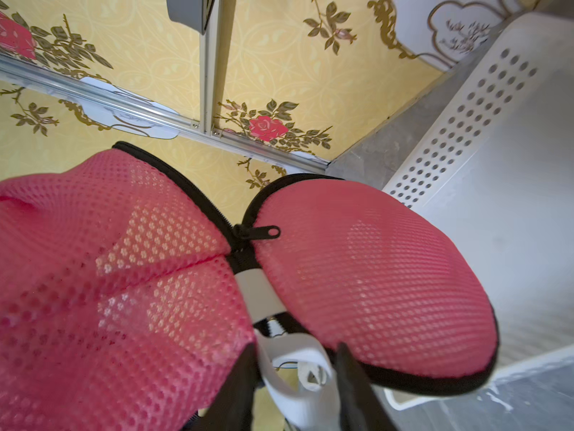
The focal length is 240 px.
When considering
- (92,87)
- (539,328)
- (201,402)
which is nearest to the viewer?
(201,402)

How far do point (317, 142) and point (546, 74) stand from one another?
0.517m

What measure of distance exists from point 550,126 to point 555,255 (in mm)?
131

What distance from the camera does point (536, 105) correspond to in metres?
0.272

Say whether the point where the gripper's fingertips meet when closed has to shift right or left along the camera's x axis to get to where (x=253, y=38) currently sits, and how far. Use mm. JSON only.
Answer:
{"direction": "left", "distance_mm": 64}

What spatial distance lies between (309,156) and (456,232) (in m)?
0.558

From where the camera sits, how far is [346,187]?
18.2 cm

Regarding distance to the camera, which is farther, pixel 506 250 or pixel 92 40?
pixel 92 40

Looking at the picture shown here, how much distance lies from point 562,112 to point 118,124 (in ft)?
2.942

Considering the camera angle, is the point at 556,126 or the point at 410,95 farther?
the point at 410,95

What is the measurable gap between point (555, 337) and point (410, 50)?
16.72 inches

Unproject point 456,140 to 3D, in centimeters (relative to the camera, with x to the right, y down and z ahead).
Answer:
(22.8, -9.3, 32.0)

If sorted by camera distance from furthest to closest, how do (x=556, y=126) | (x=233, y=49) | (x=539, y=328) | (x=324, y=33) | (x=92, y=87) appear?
(x=92, y=87), (x=233, y=49), (x=324, y=33), (x=556, y=126), (x=539, y=328)

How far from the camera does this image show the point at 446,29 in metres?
0.375

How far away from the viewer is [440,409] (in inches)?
11.94

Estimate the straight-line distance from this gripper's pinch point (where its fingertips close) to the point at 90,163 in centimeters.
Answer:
14.9

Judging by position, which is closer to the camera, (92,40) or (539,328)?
(539,328)

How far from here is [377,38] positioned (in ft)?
1.350

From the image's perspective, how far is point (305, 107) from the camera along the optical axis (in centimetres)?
60.8

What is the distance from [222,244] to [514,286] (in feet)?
1.032

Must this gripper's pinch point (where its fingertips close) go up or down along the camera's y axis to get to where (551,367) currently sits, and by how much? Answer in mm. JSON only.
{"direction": "down", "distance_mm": 82}

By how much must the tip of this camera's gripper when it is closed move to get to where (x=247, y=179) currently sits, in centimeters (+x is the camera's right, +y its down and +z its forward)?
(-13.0, -16.2, 70.8)

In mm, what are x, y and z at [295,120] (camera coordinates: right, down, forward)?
(24, -242, 661)

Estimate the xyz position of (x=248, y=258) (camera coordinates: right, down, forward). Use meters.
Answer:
(-0.020, 0.021, 0.129)

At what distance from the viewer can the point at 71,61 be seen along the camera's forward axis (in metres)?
0.603

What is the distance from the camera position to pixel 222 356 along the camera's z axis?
0.314 ft

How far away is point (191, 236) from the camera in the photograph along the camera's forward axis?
0.122 m
